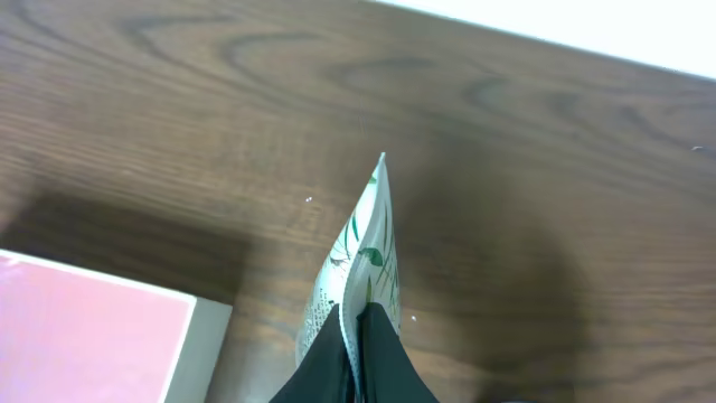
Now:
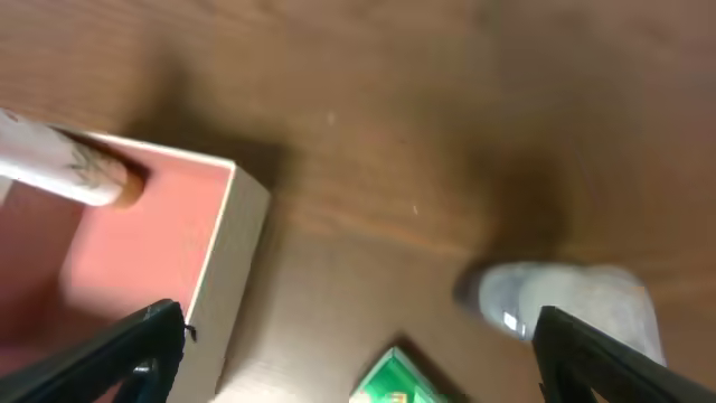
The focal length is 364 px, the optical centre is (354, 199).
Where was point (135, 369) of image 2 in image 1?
on the gripper
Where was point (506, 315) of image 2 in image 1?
out of view
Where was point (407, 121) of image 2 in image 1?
[400, 208]
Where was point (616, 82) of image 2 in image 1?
[609, 174]
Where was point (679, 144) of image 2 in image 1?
[674, 243]
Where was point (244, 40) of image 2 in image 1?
[199, 98]
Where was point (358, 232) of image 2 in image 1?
hidden
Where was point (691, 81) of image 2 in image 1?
[674, 177]
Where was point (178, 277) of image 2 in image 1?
out of view
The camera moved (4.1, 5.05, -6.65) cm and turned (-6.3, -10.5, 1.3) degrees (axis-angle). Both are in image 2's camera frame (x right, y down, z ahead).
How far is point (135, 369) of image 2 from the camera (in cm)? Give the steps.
In image 1: it moves with the camera, so can't triangulate
Depth by eye ~ 7.7 cm
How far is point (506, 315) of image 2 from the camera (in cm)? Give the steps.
In image 1: out of view, so can't triangulate
Depth by eye ~ 22.0 cm
